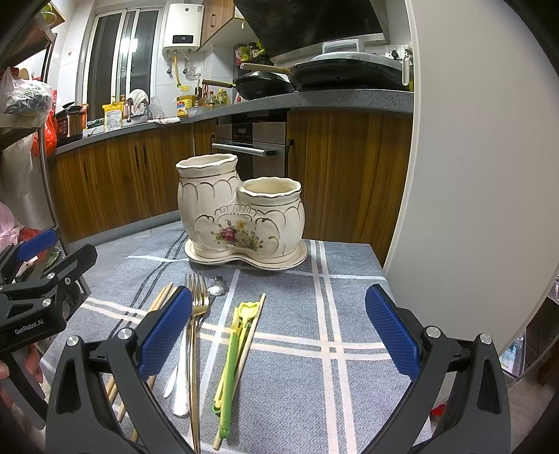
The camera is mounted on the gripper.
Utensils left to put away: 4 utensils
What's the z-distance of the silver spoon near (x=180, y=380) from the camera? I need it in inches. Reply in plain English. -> From the viewpoint of this photo, the silver spoon near (x=180, y=380) is 5.8 inches away.
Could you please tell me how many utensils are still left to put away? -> 4 utensils
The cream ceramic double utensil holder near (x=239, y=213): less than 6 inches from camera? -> no
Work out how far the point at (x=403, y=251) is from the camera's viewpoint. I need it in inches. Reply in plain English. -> In this image, the depth of the point at (x=403, y=251) is roughly 12.0 inches.
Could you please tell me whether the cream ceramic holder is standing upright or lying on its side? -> The cream ceramic holder is standing upright.
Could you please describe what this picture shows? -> A gripper with black and blue fingers reaches over a grey striped cloth where assorted utensils lie in front of a cream double holder with a floral design, with wooden cabinets and a dark counter behind.
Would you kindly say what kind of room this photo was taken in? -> It was taken in a kitchen.
